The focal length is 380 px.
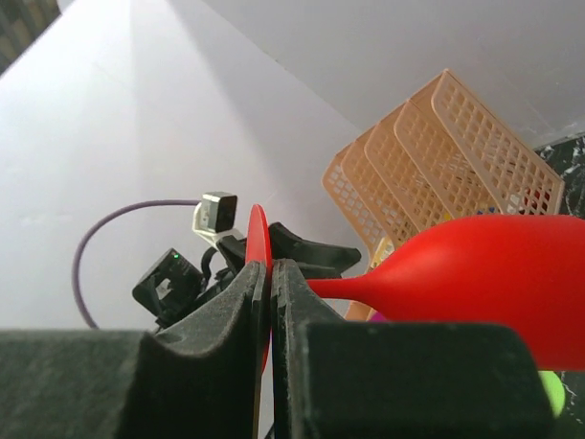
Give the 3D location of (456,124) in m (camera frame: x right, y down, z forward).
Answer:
(0.231, -0.134, 0.531)

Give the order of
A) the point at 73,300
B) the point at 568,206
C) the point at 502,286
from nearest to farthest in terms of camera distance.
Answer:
the point at 502,286
the point at 568,206
the point at 73,300

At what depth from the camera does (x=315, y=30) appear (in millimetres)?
838

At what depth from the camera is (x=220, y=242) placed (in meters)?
0.372

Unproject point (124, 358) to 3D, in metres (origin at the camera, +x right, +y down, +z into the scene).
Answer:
(-0.015, 0.013, 0.034)

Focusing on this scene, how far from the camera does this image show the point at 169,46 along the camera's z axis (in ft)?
2.967

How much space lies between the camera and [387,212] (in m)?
0.750

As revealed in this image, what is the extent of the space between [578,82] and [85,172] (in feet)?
3.109

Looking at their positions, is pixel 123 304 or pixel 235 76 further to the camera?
pixel 235 76

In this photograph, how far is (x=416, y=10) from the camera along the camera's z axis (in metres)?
0.670

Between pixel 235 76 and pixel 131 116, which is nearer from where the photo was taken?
pixel 131 116

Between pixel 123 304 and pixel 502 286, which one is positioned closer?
pixel 502 286

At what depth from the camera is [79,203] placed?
0.807 meters

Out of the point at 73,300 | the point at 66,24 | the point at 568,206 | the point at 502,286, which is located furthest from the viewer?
the point at 66,24

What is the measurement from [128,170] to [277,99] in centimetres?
40.7

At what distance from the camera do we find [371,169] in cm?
76.2

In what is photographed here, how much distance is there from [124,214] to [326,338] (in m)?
0.880

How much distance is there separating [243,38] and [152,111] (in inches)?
12.02

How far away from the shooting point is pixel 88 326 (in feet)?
2.572

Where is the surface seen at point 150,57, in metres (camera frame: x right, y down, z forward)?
(-0.336, -0.384, 0.888)

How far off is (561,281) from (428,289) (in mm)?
54

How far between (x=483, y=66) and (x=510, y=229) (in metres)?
0.629

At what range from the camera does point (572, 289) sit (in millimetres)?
157
